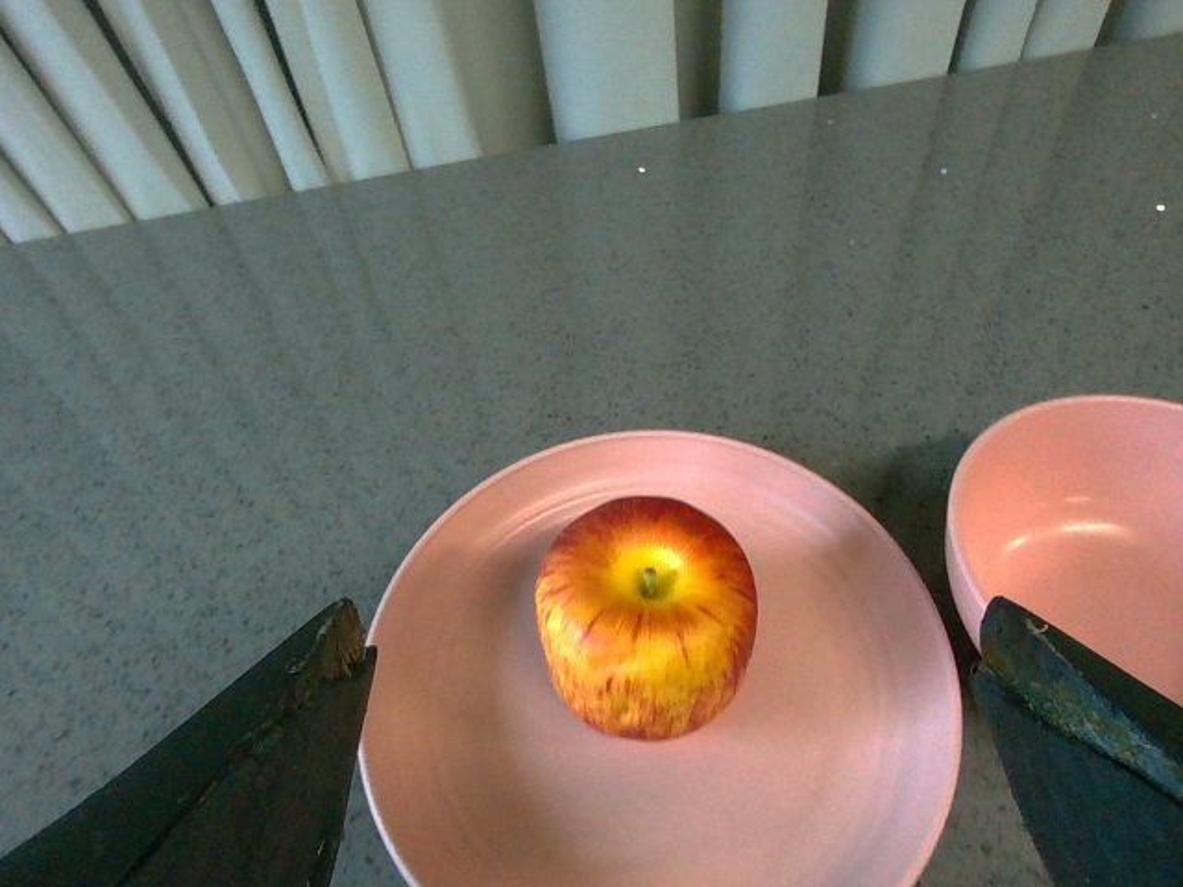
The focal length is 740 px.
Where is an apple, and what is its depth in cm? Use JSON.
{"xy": [647, 612], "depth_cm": 20.6}
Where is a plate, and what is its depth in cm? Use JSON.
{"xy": [816, 777], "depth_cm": 23.4}
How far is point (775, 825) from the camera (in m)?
0.226
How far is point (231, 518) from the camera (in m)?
0.331
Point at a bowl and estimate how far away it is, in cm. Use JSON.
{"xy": [1084, 538], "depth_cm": 27.9}
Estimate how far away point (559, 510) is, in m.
0.302
